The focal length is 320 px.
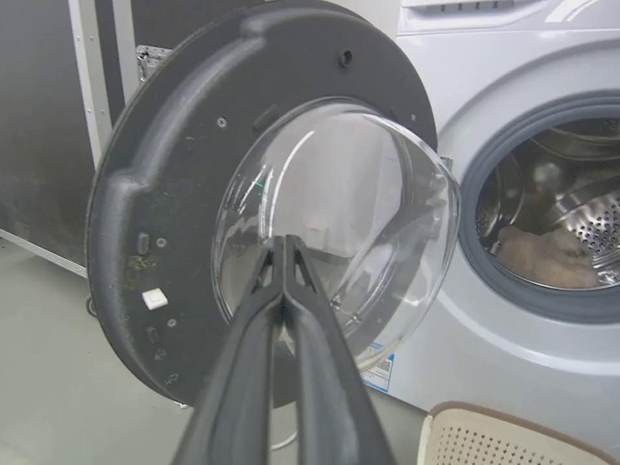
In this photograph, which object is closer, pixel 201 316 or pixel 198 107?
pixel 198 107

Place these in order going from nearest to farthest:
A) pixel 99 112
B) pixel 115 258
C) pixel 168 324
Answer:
1. pixel 115 258
2. pixel 168 324
3. pixel 99 112

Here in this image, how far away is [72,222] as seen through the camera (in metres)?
0.854

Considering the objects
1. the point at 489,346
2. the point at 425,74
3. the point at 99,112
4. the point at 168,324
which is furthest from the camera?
the point at 99,112

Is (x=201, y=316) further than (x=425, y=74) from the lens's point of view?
No

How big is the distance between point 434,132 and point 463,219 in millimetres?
172

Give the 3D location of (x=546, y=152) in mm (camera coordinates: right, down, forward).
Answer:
(560, -190, 763)

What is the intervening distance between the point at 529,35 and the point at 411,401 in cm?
69.2

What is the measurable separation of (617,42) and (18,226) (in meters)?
1.611

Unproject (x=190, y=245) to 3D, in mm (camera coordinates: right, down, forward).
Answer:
(-99, 11, 256)

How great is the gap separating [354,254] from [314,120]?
0.143 metres

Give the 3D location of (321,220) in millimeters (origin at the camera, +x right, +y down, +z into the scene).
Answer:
(12, -11, 309)

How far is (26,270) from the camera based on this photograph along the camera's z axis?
123.4 cm

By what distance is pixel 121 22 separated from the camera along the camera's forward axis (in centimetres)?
63.0

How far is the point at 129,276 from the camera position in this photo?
235mm

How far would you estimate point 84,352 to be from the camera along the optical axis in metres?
0.829

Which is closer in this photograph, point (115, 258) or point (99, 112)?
point (115, 258)

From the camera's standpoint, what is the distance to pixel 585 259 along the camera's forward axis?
0.597m

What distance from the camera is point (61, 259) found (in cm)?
95.7

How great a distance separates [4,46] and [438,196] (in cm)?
115.7

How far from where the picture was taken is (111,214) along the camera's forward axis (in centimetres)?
21.8

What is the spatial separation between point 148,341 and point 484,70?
1.778 ft

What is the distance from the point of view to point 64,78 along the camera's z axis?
0.680m
